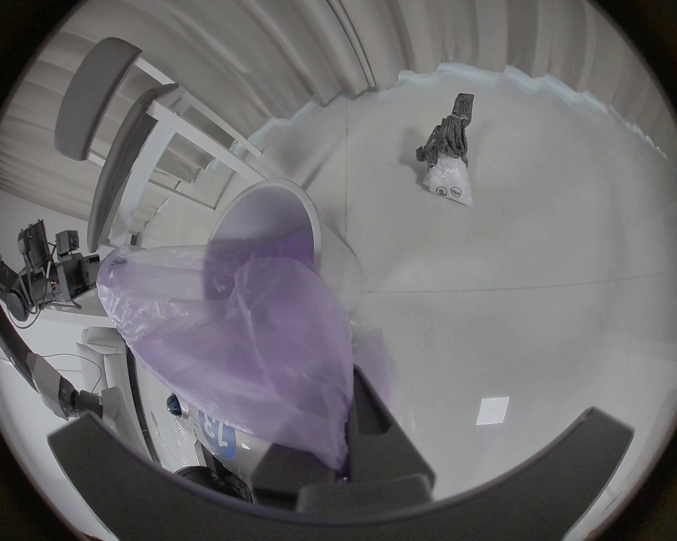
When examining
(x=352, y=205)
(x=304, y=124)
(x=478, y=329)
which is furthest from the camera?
(x=304, y=124)

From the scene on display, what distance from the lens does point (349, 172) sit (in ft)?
1.508

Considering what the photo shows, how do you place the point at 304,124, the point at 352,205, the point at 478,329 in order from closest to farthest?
the point at 478,329 → the point at 352,205 → the point at 304,124

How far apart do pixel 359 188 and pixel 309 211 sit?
11.99 inches

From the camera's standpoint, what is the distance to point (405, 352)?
13.29 inches

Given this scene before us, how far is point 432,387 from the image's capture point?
0.303m

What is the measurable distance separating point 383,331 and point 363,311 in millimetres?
61

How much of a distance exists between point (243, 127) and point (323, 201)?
628 mm

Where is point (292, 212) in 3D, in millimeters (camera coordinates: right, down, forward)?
(-74, -96, 289)

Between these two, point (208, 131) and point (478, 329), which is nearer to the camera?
point (478, 329)

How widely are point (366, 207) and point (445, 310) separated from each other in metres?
0.288

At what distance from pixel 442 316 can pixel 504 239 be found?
20.4 centimetres

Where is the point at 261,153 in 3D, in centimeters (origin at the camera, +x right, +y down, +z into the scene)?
(-31.6, -48.7, 65.0)

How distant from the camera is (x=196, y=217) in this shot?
0.812 meters

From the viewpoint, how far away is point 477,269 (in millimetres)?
304

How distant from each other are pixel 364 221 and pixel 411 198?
12.2 cm

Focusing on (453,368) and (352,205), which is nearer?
(453,368)

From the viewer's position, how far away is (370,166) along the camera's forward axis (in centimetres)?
43.7

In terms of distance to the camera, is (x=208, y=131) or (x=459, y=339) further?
(x=208, y=131)

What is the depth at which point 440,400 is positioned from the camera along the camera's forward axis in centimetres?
28.9

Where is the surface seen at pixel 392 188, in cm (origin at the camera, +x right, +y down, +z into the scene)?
(13.2, -19.5, 40.2)

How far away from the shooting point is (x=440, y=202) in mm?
352

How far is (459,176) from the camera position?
0.286 metres
